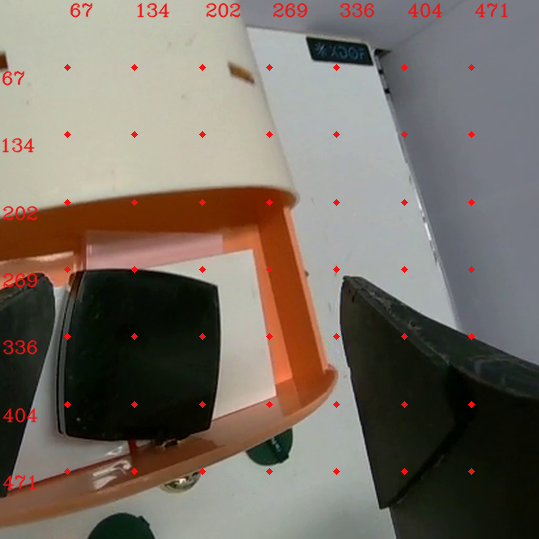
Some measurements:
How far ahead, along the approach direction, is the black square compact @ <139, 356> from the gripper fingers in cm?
Roughly 0.8 centimeters.
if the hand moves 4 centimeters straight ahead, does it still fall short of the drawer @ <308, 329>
Yes.
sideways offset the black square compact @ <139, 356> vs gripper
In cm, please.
Just about 2.4 centimeters left.
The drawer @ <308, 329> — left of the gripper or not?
No.
